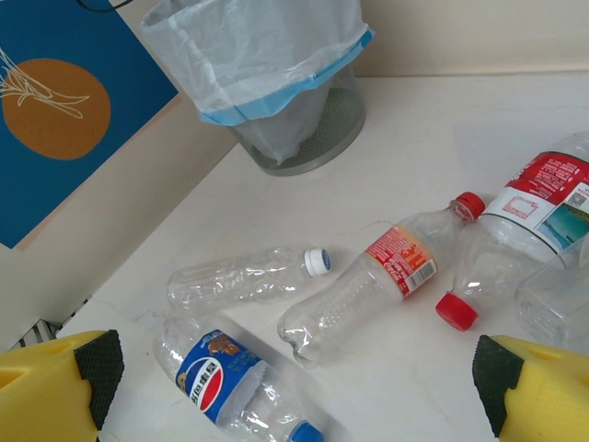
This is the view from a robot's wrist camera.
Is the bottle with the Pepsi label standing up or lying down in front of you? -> Lying down
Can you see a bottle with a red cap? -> Yes, there is one
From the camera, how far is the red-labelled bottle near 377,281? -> 33.9 cm.
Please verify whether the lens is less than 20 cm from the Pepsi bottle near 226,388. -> No
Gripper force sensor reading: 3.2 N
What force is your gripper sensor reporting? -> 3.2 N
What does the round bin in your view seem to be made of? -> The bin seems to be made of metal mesh.
